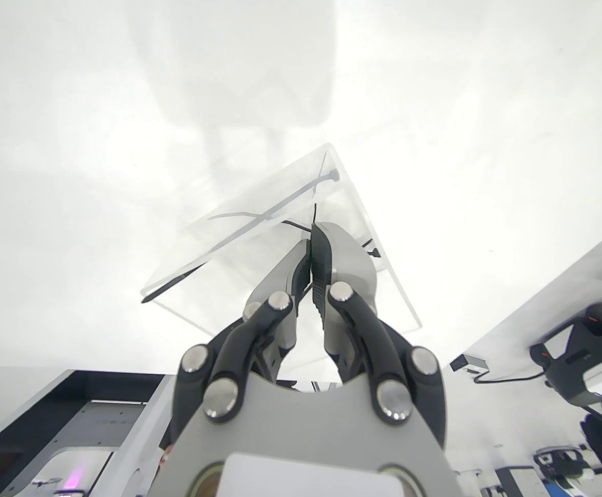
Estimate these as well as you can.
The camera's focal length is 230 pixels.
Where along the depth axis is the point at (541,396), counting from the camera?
Somewhere near 80.6 inches.

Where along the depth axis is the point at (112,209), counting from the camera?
Somewhere near 4.6 inches.

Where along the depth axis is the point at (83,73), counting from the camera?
Somewhere near 3.2 inches.

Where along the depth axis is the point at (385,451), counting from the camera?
Somewhere near 2.1 inches.

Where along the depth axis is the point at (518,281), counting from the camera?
Somewhere near 6.0 inches.

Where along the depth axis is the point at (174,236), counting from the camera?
Somewhere near 5.0 inches.

